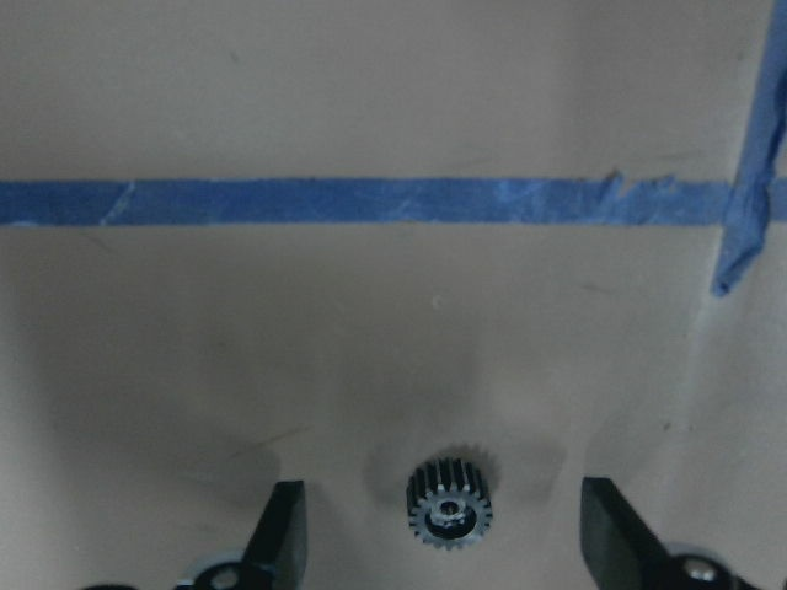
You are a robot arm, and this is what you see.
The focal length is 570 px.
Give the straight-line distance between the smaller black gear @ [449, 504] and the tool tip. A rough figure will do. roughly 0.01 m
